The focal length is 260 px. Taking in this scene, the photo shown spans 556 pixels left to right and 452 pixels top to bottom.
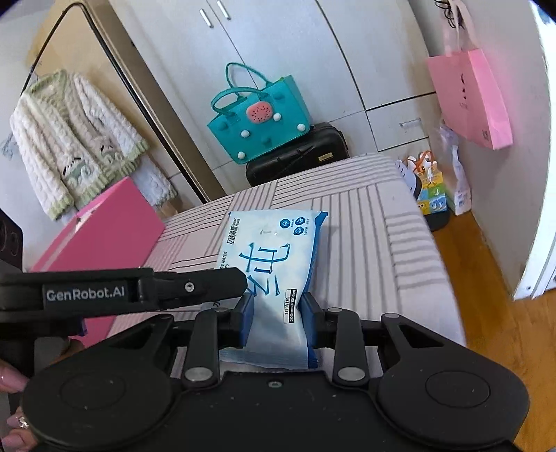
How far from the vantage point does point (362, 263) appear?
0.183 metres

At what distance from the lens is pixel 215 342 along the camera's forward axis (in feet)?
0.236

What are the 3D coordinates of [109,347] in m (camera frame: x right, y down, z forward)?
(-0.049, 0.031, 0.061)

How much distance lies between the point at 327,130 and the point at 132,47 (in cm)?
109.4

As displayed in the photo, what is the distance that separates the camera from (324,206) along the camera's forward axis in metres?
0.261

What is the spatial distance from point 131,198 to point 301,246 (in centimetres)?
30.2

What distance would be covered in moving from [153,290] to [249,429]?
7.6 cm

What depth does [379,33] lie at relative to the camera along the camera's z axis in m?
0.653

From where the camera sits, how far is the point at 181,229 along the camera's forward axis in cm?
37.5

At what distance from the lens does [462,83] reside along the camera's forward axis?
47.3cm

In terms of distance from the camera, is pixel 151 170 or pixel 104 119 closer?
pixel 104 119

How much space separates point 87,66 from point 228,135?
967 millimetres

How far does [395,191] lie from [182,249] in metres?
0.262

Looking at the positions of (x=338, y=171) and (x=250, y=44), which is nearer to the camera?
(x=338, y=171)

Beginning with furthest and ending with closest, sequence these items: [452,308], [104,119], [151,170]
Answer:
1. [151,170]
2. [104,119]
3. [452,308]

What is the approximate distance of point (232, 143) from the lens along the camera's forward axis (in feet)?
2.714

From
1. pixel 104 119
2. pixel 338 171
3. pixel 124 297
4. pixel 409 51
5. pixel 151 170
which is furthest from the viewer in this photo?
pixel 151 170

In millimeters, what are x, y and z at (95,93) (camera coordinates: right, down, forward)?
(-814, -680, 820)

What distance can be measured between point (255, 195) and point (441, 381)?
1.061 feet

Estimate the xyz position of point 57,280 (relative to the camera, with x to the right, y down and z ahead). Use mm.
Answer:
(-78, 13, 68)

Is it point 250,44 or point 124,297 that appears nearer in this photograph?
point 124,297

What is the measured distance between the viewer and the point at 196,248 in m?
0.310

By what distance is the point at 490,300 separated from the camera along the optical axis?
0.628 meters
